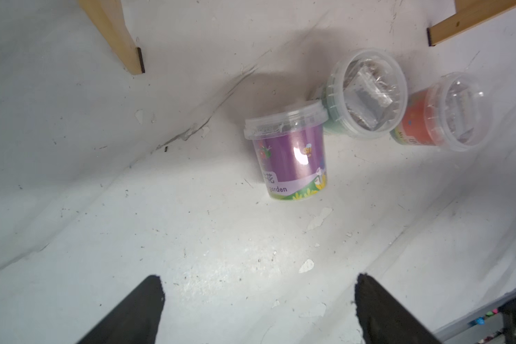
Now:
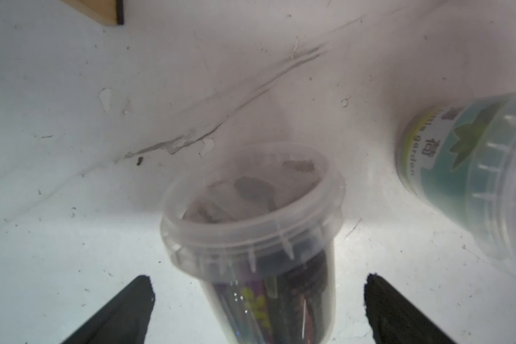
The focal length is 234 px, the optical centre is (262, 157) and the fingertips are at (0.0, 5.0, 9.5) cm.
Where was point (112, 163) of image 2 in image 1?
[149, 154]
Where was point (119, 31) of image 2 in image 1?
[143, 76]
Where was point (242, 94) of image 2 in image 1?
[219, 98]
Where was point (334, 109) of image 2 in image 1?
[269, 96]
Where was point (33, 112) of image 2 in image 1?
[92, 133]
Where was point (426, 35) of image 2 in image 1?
[303, 52]
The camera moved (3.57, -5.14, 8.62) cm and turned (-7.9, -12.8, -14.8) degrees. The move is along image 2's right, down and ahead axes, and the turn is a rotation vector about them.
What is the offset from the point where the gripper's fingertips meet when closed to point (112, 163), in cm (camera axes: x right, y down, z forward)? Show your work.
Same point in image 1: (149, 154)
Lens distortion: small
Without the rotation = (149, 154) rotated by (7.9, 12.8, 14.8) degrees = (214, 102)
Disparity in x = 214 - 112 = 102 px
Pixels from centre = 214 - 262 = -48 px
Depth = (focal length · move right - pixels from centre · move ahead) / disparity = (234 · 3.57 - (-48) · 8.62) / 102 = (835.38 - (-413.76)) / 102 = 1249.14 / 102 = 12.2 cm
Right of the camera = (x - centre x) · depth / focal length = (112 - 262) · 12.2 / 234 = -7.8 cm
Down from the camera = (y - centre y) · depth / focal length = (163 - 157) · 12.2 / 234 = 0.3 cm
Offset = (right, down, depth) - fingertips = (-7.8, 0.3, 12.2) - (0.0, 5.0, 9.5) = (-7.8, -4.7, 2.7) cm
Is that point where the fingertips would close? no
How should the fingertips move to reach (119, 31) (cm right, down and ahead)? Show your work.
Same point in image 1: (143, 76)
Lens distortion: small
Without the rotation = (143, 76) rotated by (7.9, 12.8, 14.8) degrees = (225, 24)
Disparity in x = 225 - 119 = 106 px
Pixels from centre = 225 - 262 = -37 px
Depth = (focal length · move right - pixels from centre · move ahead) / disparity = (234 · 3.57 - (-37) · 8.62) / 106 = (835.38 - (-318.94)) / 106 = 1154.32 / 106 = 10.9 cm
Right of the camera ≈ -6.7 cm
Down from the camera ≈ -5.6 cm
Offset = (right, down, depth) - fingertips = (-6.7, -5.6, 10.9) - (0.0, 5.0, 9.5) = (-6.7, -10.6, 1.4) cm
Is that point where the fingertips would close? no
